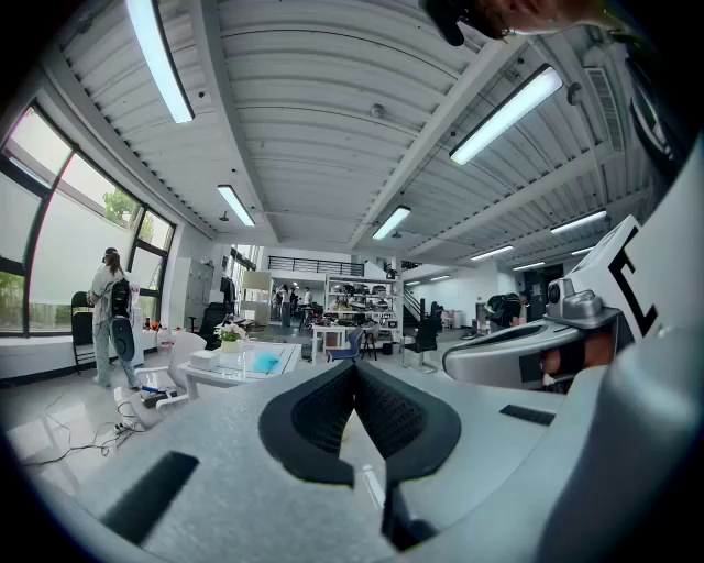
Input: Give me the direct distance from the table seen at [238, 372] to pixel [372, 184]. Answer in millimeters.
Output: Roughly 2644 mm
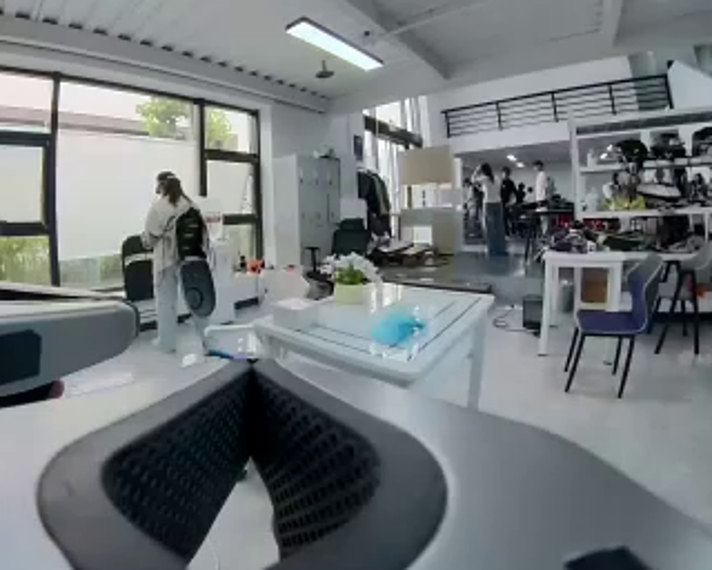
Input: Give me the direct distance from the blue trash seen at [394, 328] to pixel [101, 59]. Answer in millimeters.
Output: Roughly 3383 mm
